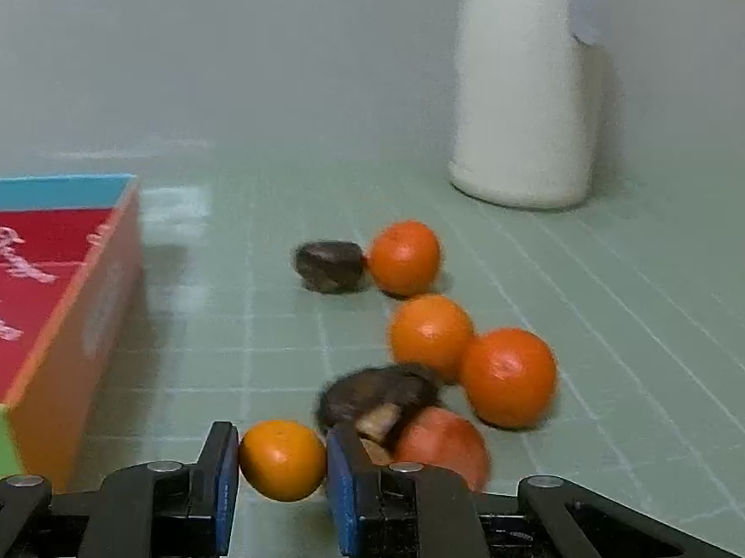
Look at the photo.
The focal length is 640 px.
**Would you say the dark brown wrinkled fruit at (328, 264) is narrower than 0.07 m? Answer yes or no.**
Yes

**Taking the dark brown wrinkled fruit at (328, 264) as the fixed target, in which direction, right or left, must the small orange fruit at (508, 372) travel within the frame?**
Left

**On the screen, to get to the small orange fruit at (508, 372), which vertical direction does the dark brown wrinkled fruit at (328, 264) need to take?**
Down

